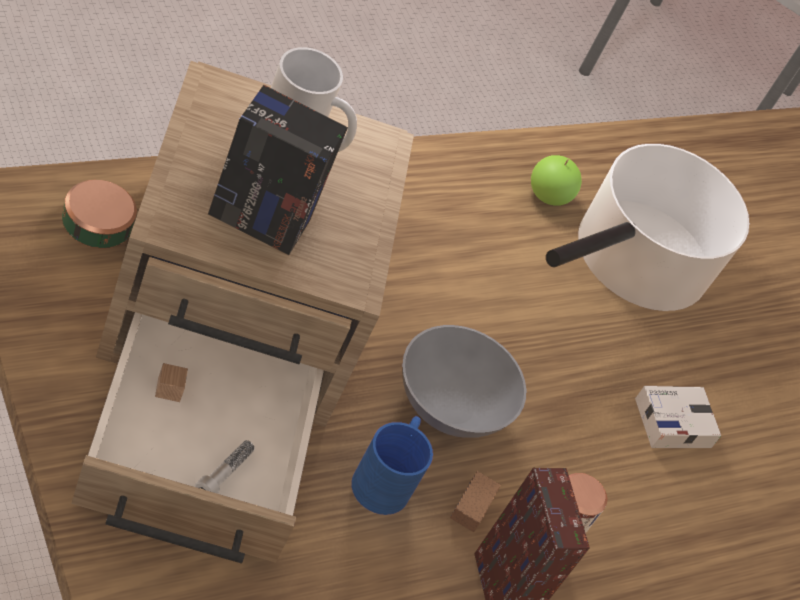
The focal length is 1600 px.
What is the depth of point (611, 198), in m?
2.074
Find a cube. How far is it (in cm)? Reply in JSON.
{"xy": [171, 382], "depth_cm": 175.4}
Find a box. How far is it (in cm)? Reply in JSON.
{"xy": [276, 169], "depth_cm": 162.2}
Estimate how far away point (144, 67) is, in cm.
316.9
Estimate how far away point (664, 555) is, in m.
1.878
